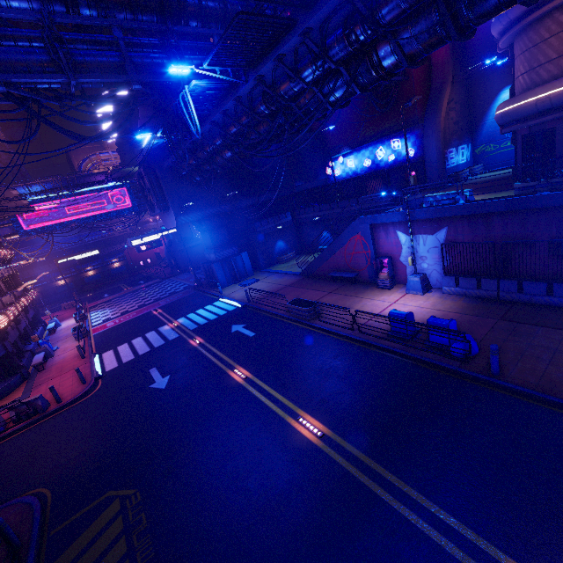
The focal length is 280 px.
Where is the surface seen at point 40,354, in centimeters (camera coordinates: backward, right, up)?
(-2158, -1844, -563)

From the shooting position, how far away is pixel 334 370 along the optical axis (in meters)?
12.0

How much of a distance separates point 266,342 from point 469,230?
11898mm

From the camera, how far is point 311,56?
9.97 meters

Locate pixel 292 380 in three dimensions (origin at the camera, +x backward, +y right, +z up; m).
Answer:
(-12.10, 0.47, -4.25)

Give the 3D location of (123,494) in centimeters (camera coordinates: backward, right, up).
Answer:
(-891, -500, -675)

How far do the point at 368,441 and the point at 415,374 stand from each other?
346 cm

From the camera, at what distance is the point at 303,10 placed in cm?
873

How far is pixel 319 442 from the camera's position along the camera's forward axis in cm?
881

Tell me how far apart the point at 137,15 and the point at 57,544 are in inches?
807

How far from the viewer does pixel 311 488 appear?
7535mm

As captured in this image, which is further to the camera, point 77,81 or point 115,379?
point 115,379

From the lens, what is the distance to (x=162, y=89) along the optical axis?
15.0m

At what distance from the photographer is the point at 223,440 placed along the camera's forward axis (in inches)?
392

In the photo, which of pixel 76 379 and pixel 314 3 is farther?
pixel 76 379

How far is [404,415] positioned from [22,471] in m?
14.7

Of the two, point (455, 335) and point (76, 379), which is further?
point (76, 379)

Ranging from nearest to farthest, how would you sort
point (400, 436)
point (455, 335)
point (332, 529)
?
point (332, 529)
point (400, 436)
point (455, 335)

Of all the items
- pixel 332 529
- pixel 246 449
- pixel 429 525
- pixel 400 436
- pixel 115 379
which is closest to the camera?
pixel 429 525

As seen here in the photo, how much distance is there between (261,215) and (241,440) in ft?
82.4

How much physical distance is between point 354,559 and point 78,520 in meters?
8.17

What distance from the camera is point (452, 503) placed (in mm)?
6387

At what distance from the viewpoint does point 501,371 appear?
9.32 metres
